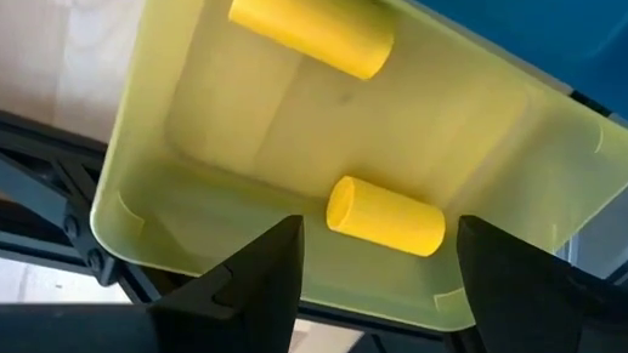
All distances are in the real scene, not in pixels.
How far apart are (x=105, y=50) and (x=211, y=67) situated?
4.6 cm

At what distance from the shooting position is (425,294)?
21.6 cm

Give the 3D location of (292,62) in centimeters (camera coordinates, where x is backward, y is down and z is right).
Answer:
(-18.2, -5.3, -1.0)

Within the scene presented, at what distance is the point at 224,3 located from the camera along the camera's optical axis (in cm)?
16.4

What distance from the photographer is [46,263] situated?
217 mm

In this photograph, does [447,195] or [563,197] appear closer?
[563,197]

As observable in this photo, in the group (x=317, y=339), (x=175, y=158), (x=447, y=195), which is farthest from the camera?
(x=317, y=339)

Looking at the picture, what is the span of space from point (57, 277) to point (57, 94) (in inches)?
5.05

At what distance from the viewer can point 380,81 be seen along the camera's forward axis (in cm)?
19.1

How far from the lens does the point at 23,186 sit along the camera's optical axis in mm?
169

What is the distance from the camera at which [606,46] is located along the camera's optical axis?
0.607 feet

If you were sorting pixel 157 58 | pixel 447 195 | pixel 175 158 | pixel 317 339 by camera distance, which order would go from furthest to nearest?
pixel 317 339 → pixel 447 195 → pixel 175 158 → pixel 157 58

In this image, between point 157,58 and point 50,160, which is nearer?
point 157,58

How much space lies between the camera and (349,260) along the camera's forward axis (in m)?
0.209

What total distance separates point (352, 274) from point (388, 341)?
0.541 ft

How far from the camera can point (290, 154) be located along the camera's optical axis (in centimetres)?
21.1

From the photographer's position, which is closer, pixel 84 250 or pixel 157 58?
pixel 157 58

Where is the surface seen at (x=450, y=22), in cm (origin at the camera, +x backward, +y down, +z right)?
(-11.1, -4.5, 4.0)

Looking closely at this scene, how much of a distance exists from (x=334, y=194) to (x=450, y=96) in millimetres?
81

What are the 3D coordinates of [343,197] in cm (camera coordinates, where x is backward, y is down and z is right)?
(-21.1, 1.1, 1.6)

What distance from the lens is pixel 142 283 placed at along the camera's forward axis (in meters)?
0.156

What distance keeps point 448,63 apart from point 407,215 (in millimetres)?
81

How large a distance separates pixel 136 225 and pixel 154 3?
94 millimetres
